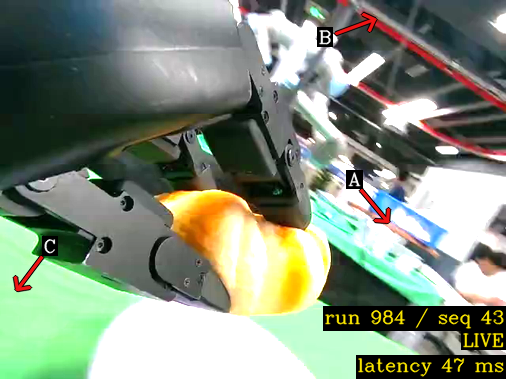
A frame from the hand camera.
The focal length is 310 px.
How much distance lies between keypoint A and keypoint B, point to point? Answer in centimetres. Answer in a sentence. The estimated distance from keypoint B to keypoint A is 364.6 cm.
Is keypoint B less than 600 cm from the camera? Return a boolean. True
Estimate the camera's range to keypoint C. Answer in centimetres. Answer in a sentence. Keypoint C has a depth from the camera of 21.7 cm.
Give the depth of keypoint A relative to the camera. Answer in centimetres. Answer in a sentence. The depth of keypoint A is 96.5 cm.
